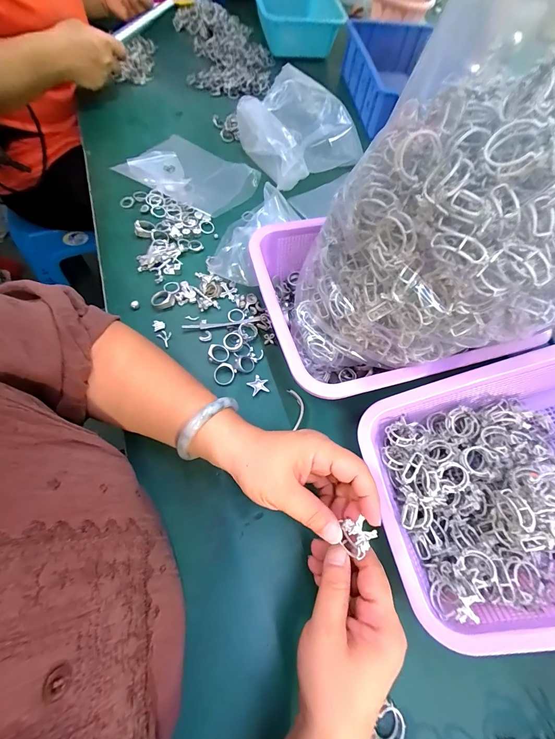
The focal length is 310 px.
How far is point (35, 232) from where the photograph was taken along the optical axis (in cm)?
73.8

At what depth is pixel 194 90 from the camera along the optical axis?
2.007 ft

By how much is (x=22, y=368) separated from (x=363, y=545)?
26.0cm

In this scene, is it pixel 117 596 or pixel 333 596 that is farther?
pixel 333 596

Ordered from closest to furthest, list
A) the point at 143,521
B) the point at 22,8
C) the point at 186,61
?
the point at 143,521 < the point at 22,8 < the point at 186,61

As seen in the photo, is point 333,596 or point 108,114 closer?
point 333,596

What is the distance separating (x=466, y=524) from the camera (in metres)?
0.28

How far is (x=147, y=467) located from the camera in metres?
0.30

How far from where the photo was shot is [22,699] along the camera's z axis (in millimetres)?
143

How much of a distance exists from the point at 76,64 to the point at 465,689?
91.3 cm

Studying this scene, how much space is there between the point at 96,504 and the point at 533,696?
38.9 centimetres

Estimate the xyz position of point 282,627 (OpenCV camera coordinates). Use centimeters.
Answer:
(0.5, 22.2, 26.6)

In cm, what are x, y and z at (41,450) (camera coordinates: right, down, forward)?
(-14.7, 5.0, 19.3)

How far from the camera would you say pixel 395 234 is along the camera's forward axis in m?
0.21

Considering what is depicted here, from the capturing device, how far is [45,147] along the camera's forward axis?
1.975 ft

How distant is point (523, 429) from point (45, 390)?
402mm

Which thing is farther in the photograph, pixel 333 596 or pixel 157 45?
pixel 157 45

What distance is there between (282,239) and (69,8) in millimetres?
553

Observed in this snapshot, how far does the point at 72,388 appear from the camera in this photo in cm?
25.0

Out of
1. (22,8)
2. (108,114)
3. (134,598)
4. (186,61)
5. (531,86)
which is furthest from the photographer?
(186,61)

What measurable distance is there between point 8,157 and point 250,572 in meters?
0.78

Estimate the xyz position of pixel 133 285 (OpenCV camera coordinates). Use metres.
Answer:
(-0.183, -0.107, 0.393)

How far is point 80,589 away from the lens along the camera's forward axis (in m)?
0.17
